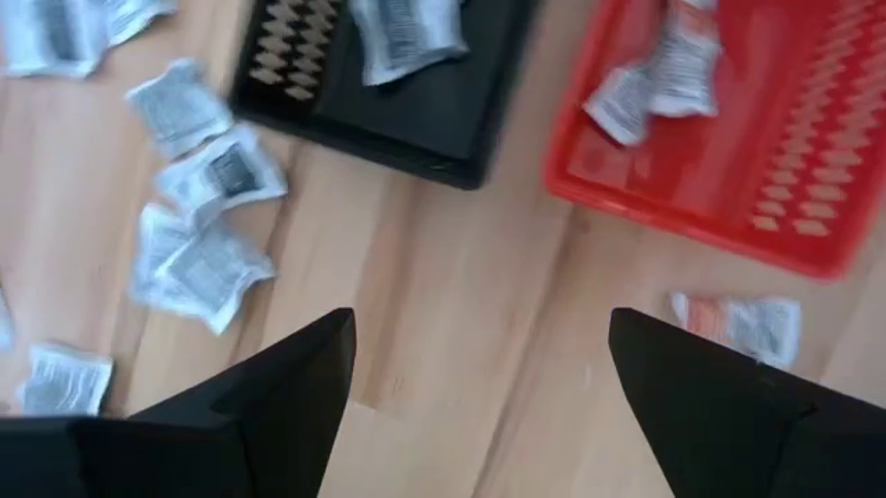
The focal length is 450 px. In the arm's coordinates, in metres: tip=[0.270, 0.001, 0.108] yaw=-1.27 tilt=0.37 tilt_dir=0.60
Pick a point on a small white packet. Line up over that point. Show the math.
Small white packet: pixel (183, 111)
Where the gripper would land: (494, 290)
Error right in the image ≈ -0.167 m
Error up in the image ≈ 0.097 m
Image right, in the arm's axes = (cos(yaw), sin(yaw)) = (cos(-1.27), sin(-1.27)) = (0.296, -0.955)
Image up, in the arm's axes = (-sin(yaw), cos(yaw)) = (0.955, 0.296)
Move = error right · image right + error up · image up = -0.167 · (0.296, -0.955) + 0.097 · (0.955, 0.296) = (0.043, 0.188) m
New position = tip + move = (0.270, 0.001) + (0.043, 0.188) = (0.313, 0.189) m
Distance to move = √(0.043² + 0.188²) = 0.193 m
Lined up to begin with (within 0.02 m)? 0.193 ≥ 0.02, so no
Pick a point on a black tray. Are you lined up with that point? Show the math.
Black tray: pixel (420, 123)
Where the gripper would land: (494, 290)
Error right in the image ≈ -0.037 m
Error up in the image ≈ 0.084 m
Image right, in the arm's axes = (cos(yaw), sin(yaw)) = (cos(-1.27), sin(-1.27)) = (0.296, -0.955)
Image up, in the arm's axes = (-sin(yaw), cos(yaw)) = (0.955, 0.296)
Move = error right · image right + error up · image up = -0.037 · (0.296, -0.955) + 0.084 · (0.955, 0.296) = (0.069, 0.060) m
New position = tip + move = (0.270, 0.001) + (0.069, 0.060) = (0.339, 0.061) m
Distance to move = √(0.069² + 0.060²) = 0.091 m
Lined up (within 0.02 m)? 0.091 ≥ 0.02, so no
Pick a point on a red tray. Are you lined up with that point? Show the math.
Red tray: pixel (755, 179)
Where the gripper would land: (494, 290)
Error right in the image ≈ 0.121 m
Error up in the image ≈ 0.053 m
Image right, in the arm's axes = (cos(yaw), sin(yaw)) = (cos(-1.27), sin(-1.27)) = (0.296, -0.955)
Image up, in the arm's axes = (-sin(yaw), cos(yaw)) = (0.955, 0.296)
Move = error right · image right + error up · image up = 0.121 · (0.296, -0.955) + 0.053 · (0.955, 0.296) = (0.086, -0.100) m
New position = tip + move = (0.270, 0.001) + (0.086, -0.100) = (0.356, -0.099) m
Distance to move = √(0.086² + (-0.100)²) = 0.132 m
Lined up (within 0.02 m)? 0.132 ≥ 0.02, so no
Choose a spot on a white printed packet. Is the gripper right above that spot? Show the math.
White printed packet: pixel (755, 325)
Where the gripper would land: (494, 290)
Error right in the image ≈ 0.122 m
Error up in the image ≈ -0.016 m
Image right, in the arm's axes = (cos(yaw), sin(yaw)) = (cos(-1.27), sin(-1.27)) = (0.296, -0.955)
Image up, in the arm's axes = (-sin(yaw), cos(yaw)) = (0.955, 0.296)
Move = error right · image right + error up · image up = 0.122 · (0.296, -0.955) + (-0.016) · (0.955, 0.296) = (0.021, -0.121) m
New position = tip + move = (0.270, 0.001) + (0.021, -0.121) = (0.291, -0.120) m
Distance to move = √(0.021² + (-0.121)²) = 0.123 m
Lined up (within 0.02 m)? 0.123 ≥ 0.02, so no
